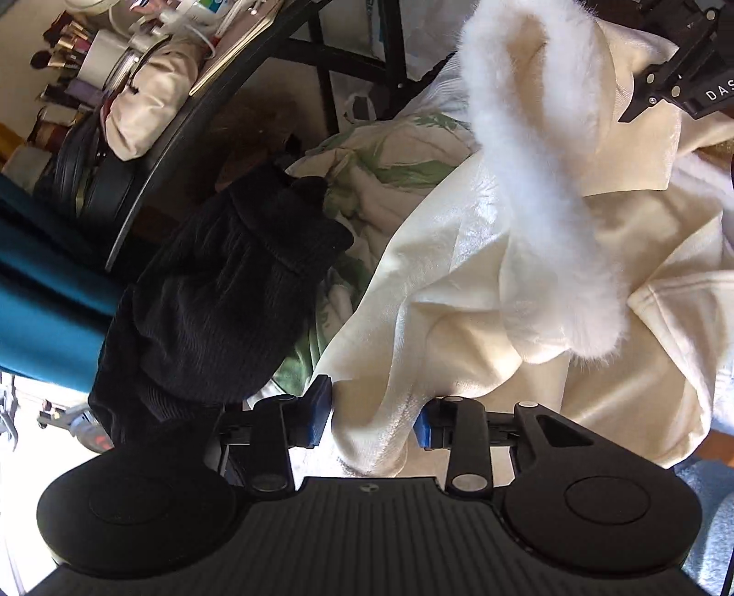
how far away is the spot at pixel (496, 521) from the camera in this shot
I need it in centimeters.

4.9 centimeters

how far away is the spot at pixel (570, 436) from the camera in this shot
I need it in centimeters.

7.6 centimeters

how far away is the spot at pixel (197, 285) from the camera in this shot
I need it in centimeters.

26.6 centimeters

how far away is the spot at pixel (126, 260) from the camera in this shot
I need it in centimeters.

48.9 centimeters

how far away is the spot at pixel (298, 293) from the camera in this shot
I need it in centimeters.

24.1 centimeters

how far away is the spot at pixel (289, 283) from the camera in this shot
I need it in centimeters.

24.2 centimeters

